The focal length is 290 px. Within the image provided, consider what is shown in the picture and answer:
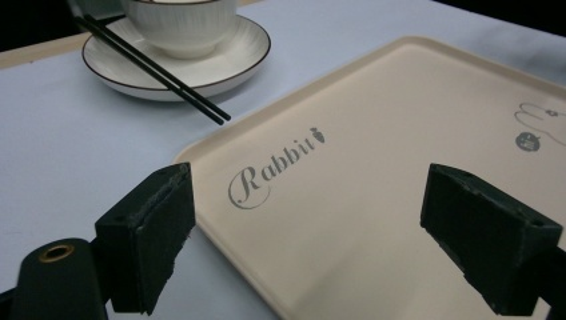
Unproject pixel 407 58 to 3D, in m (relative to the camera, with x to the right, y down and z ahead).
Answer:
(0.158, -0.130, 0.366)

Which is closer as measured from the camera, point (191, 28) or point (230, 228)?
point (230, 228)

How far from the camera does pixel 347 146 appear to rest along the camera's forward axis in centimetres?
24.7

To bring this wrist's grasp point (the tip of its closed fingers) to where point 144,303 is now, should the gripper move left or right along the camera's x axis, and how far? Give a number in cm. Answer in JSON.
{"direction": "left", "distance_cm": 4.1}

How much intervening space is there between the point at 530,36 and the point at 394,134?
0.365 m

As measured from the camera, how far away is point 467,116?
287 millimetres

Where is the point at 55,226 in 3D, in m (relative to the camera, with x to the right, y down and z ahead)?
(-0.145, 0.042, 0.183)

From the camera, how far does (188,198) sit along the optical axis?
8.9 cm

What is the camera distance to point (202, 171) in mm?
217

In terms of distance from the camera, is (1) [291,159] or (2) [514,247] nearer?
(2) [514,247]

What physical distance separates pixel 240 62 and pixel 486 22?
16.74 inches

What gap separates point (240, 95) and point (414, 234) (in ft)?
0.659

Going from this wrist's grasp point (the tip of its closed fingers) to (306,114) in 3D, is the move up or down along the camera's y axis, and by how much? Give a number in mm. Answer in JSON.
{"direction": "up", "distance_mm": 51}

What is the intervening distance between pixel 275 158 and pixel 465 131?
0.183 meters

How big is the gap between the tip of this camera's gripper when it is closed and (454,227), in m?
0.052

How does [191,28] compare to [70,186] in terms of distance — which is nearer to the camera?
[70,186]

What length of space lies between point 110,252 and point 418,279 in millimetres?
168

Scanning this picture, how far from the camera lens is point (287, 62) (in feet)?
1.131

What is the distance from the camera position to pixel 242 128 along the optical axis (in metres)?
0.244

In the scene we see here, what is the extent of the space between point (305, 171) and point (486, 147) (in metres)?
0.169

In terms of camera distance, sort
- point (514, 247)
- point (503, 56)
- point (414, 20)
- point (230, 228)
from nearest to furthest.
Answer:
point (514, 247)
point (230, 228)
point (503, 56)
point (414, 20)

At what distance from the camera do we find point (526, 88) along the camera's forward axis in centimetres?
32.9

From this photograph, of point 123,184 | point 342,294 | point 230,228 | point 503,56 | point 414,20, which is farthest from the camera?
point 414,20

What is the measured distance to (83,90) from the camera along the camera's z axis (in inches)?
11.05

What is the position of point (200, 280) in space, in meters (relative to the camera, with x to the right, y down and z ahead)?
(-0.047, 0.069, 0.165)

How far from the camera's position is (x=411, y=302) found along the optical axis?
0.531 ft

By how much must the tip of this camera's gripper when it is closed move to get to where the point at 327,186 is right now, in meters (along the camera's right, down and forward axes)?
(0.023, 0.012, 0.102)
